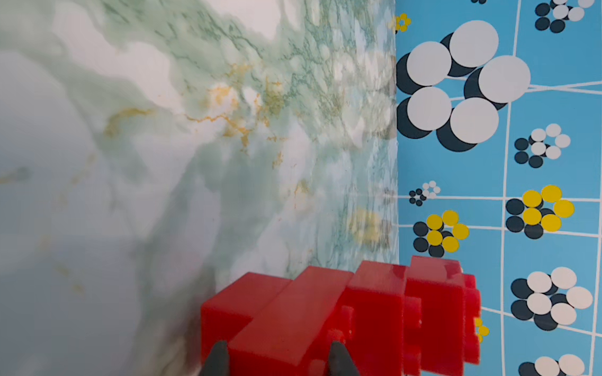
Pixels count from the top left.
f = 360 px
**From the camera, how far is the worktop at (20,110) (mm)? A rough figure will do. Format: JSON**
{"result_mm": 65}

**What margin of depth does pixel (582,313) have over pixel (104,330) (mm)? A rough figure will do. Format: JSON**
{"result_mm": 544}

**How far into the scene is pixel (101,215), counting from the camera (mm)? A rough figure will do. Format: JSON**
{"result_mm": 84}

